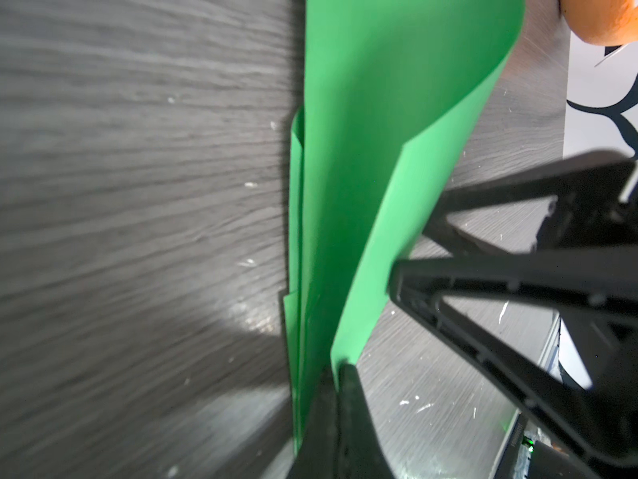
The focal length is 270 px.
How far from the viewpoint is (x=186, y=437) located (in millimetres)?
70

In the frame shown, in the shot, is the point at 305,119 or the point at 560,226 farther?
the point at 560,226

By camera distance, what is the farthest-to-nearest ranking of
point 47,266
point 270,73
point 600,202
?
point 600,202
point 270,73
point 47,266

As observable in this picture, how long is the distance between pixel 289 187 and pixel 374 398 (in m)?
0.10

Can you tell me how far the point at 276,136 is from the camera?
7.5 centimetres

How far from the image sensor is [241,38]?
6.6 centimetres

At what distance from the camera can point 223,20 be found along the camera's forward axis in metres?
0.06

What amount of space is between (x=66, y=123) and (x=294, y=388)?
3.32 inches

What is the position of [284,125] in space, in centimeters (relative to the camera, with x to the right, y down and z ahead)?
(-0.9, -3.0, 7.5)

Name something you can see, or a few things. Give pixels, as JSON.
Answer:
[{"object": "green paper", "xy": [357, 165]}]

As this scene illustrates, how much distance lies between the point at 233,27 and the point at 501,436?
1.276 ft

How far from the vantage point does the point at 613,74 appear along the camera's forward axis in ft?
1.17

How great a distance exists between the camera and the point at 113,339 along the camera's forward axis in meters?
0.06

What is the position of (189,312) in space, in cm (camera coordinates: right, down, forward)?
(-3.1, 1.6, 6.7)

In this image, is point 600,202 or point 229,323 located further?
point 600,202

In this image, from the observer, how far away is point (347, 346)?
87 millimetres

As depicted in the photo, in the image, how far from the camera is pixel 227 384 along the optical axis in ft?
0.25

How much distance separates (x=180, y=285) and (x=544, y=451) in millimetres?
408
